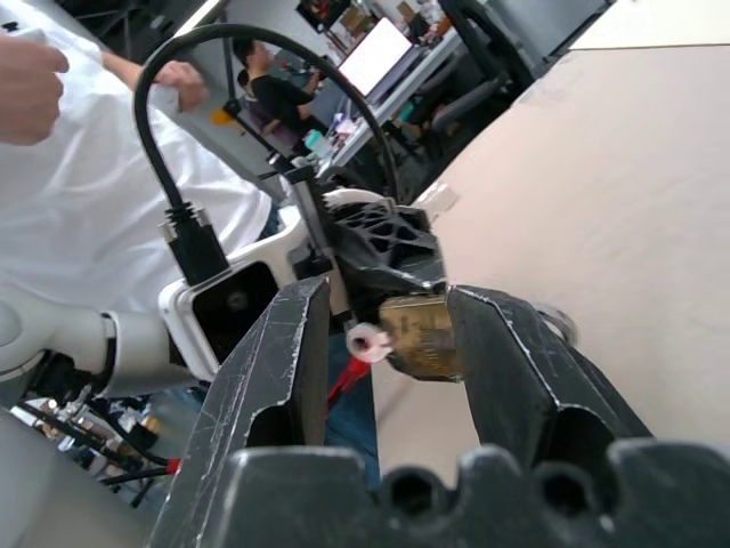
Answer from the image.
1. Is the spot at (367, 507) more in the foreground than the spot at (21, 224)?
Yes
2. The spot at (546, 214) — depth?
15 in
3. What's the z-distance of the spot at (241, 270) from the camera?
8 in
